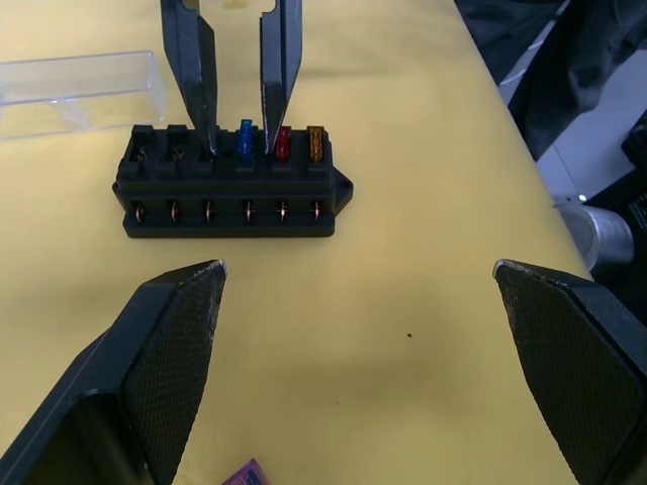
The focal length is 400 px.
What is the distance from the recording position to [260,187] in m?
0.165

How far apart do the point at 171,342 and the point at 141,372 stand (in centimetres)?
1.0

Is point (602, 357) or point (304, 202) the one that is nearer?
point (602, 357)

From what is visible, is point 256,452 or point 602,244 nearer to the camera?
point 256,452

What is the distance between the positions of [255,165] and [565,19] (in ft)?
3.008

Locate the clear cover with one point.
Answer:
(77,90)

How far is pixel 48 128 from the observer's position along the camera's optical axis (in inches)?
8.66

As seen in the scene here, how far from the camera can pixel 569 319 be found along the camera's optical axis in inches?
2.81

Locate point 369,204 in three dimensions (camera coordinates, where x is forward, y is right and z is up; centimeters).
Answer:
(19.6, 2.4, 1.9)

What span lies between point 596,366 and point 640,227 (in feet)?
1.351

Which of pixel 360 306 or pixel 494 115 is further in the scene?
pixel 494 115

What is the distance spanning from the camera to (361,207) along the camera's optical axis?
195 mm

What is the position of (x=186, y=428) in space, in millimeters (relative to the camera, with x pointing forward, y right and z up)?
(75, -25, -35)

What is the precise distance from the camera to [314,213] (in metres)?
0.178

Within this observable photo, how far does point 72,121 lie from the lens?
0.222m

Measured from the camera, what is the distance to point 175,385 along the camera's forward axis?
0.070 metres

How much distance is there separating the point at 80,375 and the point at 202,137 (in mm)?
126

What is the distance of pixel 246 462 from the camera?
0.437ft
